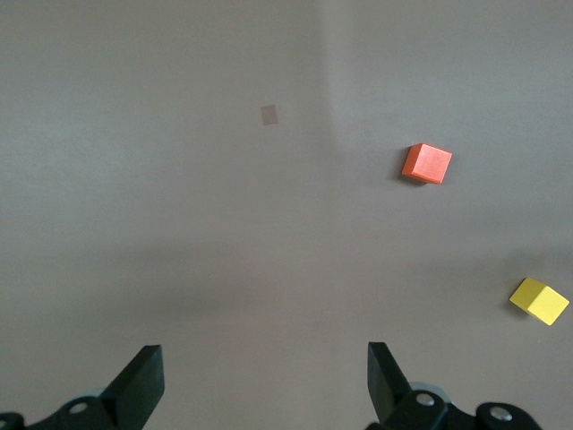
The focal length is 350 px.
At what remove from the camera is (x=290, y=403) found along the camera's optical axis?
0.614m

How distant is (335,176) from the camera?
1.848 ft

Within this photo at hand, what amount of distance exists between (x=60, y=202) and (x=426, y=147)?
0.588m

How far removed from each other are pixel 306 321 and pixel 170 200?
0.305 meters

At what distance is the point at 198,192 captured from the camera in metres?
0.565

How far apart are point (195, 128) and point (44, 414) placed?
571mm

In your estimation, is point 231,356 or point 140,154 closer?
point 140,154

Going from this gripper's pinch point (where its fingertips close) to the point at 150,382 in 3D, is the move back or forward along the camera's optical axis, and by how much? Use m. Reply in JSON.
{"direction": "back", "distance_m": 0.027}

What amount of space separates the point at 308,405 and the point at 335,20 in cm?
64.5

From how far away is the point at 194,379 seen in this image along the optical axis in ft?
1.990

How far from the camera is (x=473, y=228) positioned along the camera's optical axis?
576 mm

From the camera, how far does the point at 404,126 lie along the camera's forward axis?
55.4 cm

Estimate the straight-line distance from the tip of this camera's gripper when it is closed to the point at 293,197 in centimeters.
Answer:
41.5

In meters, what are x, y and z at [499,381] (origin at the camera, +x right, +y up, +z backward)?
(0.374, -0.289, -0.613)

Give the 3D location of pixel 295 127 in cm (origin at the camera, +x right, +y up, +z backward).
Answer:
(1.0, 14.5, -55.2)

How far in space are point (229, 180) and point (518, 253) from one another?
50.0cm

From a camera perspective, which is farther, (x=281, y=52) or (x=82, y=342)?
(x=82, y=342)

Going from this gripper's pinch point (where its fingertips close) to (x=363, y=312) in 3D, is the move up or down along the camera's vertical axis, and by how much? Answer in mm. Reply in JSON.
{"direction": "down", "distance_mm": 97}

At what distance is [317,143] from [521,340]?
1.625ft

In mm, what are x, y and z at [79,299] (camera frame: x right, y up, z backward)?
(-358, -137, -586)

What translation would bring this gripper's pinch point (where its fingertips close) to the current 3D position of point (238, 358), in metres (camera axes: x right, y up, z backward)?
(-0.078, -0.181, -0.438)

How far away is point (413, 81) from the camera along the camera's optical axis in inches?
21.44

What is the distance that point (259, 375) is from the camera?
607mm

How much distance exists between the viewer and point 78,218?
0.568 meters

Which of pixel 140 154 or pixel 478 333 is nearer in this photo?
pixel 140 154
